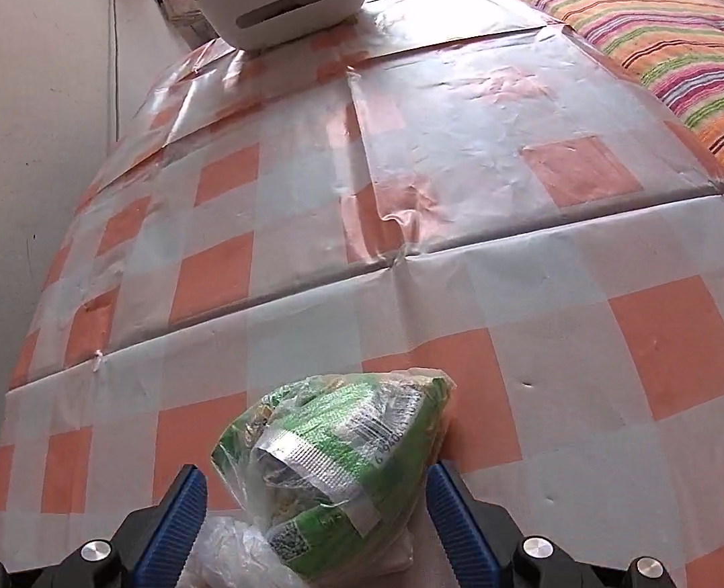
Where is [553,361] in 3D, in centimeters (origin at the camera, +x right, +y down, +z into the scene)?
(7.6, 2.4, 14.9)

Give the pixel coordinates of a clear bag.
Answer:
[337, 463]

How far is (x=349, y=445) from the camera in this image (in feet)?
0.367

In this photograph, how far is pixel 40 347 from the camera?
27.3 centimetres

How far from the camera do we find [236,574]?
0.083 meters

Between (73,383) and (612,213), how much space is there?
345mm

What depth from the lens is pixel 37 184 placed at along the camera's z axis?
520 mm

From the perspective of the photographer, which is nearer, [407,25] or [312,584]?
[312,584]

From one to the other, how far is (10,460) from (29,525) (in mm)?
70

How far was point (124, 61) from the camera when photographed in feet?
2.611

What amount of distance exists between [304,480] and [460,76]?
1.007ft

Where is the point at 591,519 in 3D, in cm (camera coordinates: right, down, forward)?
(8.2, 7.3, 11.1)

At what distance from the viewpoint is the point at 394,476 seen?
4.44 inches

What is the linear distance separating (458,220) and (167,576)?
0.192 m

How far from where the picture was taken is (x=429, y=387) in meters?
0.134

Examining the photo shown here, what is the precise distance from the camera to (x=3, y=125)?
1.470ft

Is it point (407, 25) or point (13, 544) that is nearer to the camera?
point (13, 544)

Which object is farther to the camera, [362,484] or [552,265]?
[552,265]
